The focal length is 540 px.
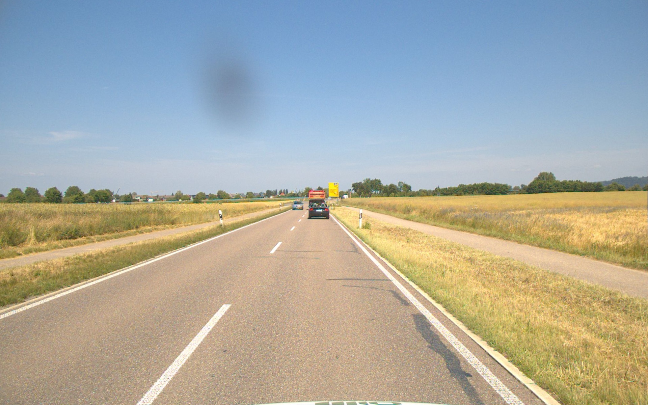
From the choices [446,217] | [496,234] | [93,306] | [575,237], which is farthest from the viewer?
[446,217]

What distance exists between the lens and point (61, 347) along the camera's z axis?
5.63m

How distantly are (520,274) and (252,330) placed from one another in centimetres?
715

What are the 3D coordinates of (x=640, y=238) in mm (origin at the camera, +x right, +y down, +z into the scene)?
(9236, 1101, 16191)

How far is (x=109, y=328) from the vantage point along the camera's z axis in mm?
6399

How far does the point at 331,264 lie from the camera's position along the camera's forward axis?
13197mm

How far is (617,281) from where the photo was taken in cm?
1124

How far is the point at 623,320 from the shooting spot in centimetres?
741

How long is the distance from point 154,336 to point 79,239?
2029cm

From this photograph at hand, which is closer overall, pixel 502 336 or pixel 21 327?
pixel 502 336

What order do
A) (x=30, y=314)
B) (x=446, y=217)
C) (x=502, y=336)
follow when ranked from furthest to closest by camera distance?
(x=446, y=217) > (x=30, y=314) > (x=502, y=336)

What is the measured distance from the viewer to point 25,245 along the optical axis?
21.3m

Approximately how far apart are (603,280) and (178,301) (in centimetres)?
855

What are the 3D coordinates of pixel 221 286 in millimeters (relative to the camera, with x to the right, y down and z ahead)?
(-1949, 1497, 9856)

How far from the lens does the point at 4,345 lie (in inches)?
226

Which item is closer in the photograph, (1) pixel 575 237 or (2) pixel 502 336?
(2) pixel 502 336

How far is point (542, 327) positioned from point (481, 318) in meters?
0.78

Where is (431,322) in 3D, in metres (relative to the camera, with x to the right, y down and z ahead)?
(1.32, 1.51, 7.01)

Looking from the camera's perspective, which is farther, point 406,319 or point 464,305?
point 464,305

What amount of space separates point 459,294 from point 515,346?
9.72 feet

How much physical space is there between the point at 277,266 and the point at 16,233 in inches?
534

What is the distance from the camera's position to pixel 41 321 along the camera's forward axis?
22.6 feet

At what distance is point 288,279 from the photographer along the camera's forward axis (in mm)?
10794
